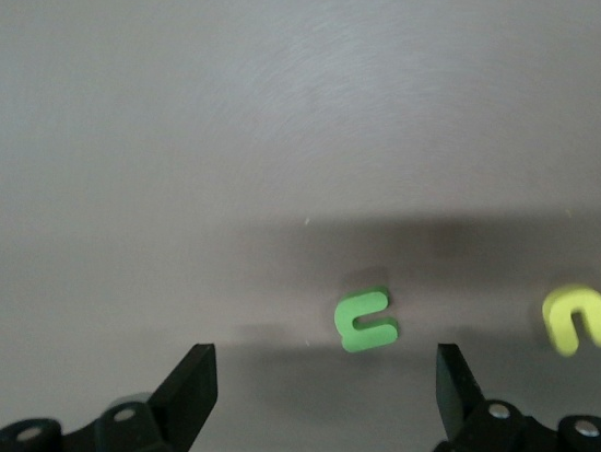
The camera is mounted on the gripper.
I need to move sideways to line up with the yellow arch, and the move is 9.7 cm right.
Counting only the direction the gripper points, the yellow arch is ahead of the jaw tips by 0.6 cm.
